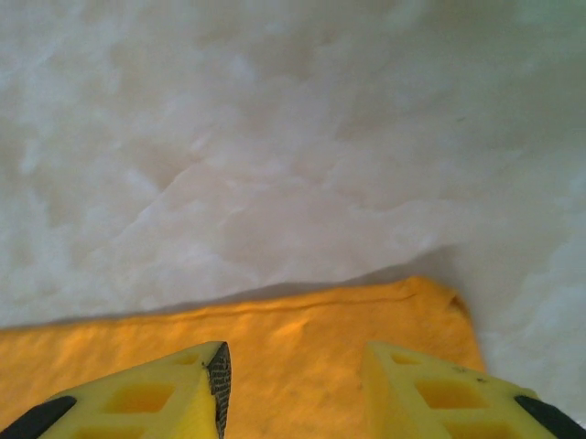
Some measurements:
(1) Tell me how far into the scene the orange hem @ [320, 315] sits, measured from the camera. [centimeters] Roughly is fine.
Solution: It's roughly 18 centimeters from the lens.
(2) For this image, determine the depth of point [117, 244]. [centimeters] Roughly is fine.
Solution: About 21 centimeters.
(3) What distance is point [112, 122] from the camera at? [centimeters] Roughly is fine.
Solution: 21 centimeters, roughly.
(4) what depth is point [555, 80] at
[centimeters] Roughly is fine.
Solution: Roughly 14 centimeters.
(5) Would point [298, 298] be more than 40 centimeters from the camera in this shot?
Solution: no
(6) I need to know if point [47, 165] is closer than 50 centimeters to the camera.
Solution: yes
